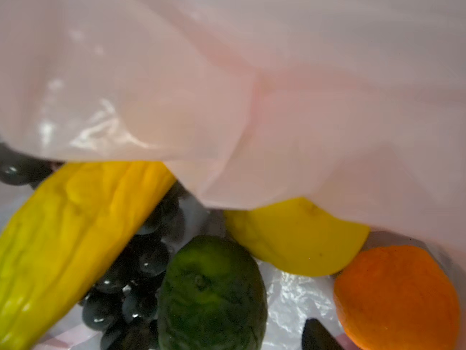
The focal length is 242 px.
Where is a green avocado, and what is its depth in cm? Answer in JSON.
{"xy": [213, 311], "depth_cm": 9.5}
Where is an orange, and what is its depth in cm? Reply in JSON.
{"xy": [397, 303], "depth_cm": 11.4}
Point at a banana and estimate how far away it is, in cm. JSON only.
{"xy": [56, 259], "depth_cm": 5.6}
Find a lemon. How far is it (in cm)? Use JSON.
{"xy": [299, 236], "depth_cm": 9.4}
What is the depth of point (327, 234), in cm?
9.4
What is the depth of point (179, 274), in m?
0.103
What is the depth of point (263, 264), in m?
0.155
